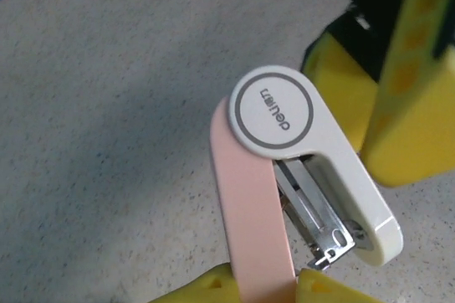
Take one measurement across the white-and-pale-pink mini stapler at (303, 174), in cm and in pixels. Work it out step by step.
Real span ≈ 3.9 cm
Endpoints: (223, 219), (352, 148)
Span in the image = √((352 - 223)² + (219 - 148)²) = 147 px
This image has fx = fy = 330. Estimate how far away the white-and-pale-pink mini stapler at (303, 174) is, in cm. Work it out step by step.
Distance = focal length · real span / span in the image = 330 · 3.9 / 147 = 8.8 cm
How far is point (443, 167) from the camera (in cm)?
9.4
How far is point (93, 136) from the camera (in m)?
0.338
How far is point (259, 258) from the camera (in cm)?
8.2
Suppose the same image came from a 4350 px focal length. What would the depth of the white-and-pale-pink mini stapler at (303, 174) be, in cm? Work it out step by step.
Distance = focal length · real span / span in the image = 4350 · 3.9 / 147 = 115.4 cm
